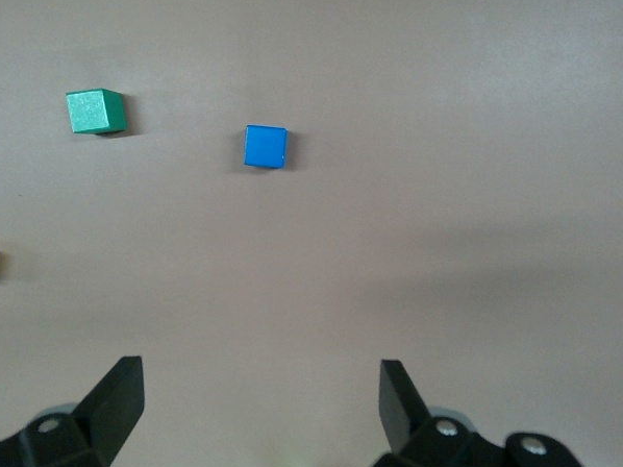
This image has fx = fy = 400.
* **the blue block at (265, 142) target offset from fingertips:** left: 0.019 m; up: 0.119 m; forward: 0.348 m
